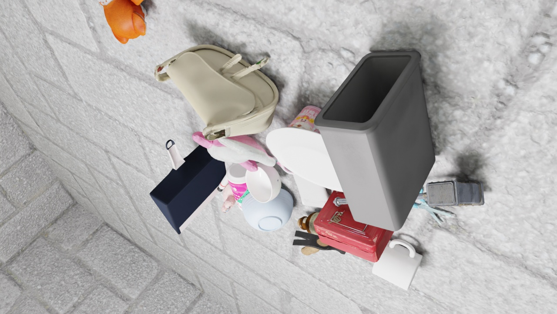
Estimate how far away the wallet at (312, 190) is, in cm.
101.0
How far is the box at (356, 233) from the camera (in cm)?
92.1
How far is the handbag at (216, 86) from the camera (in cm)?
81.8
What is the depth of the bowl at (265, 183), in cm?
104.9
